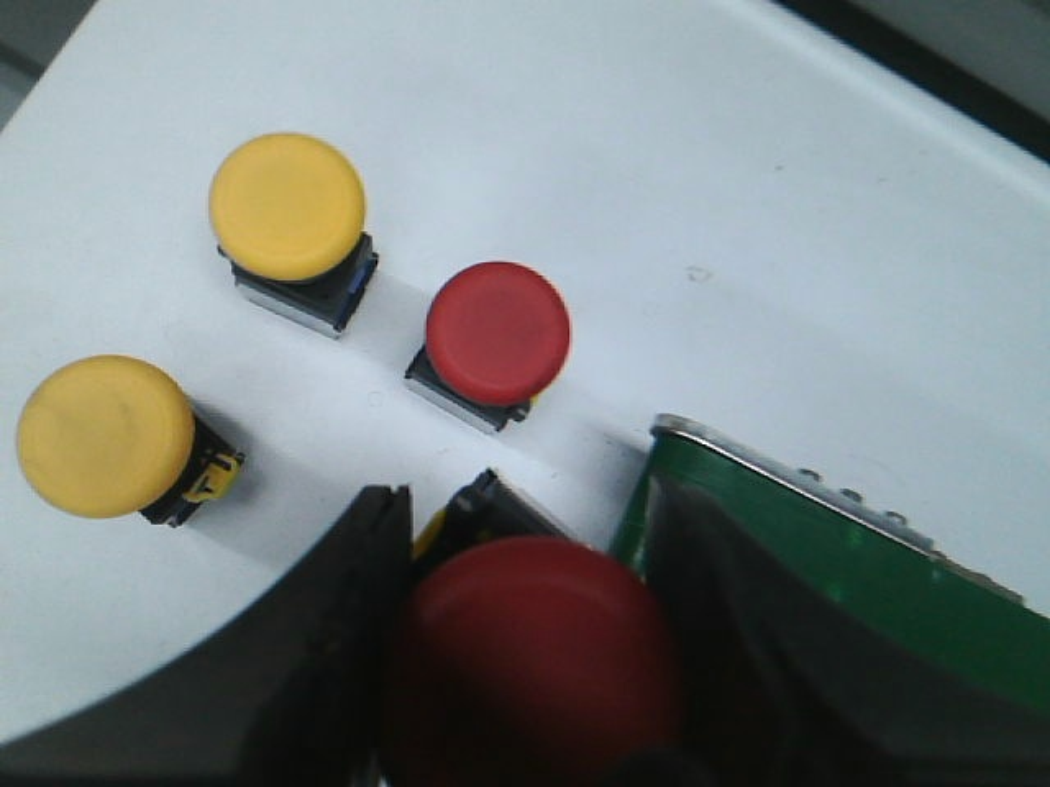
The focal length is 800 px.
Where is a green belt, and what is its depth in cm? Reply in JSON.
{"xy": [808, 548], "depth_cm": 21.7}
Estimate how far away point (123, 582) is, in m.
0.251
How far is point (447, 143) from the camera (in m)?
0.296
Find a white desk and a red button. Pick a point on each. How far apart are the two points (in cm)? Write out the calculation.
White desk: at (689, 163), depth ≈ 31.2 cm
Red button: at (535, 666), depth ≈ 9.7 cm
Difference in the image plane ≈ 12.8 cm
Depth difference = 31.2 - 9.7 = 21.5 cm
Straight-line distance = √(difference in the image plane² + depth difference²) = √(12.8² + 21.5²) = 25.0 cm
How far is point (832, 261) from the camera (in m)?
0.314
